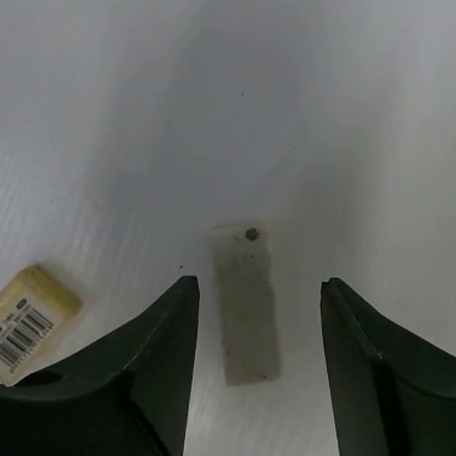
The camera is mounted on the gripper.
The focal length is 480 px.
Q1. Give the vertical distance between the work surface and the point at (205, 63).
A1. 0.0 centimeters

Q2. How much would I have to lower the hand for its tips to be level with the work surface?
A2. 2.2 centimeters

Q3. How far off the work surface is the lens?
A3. 16.7 centimeters

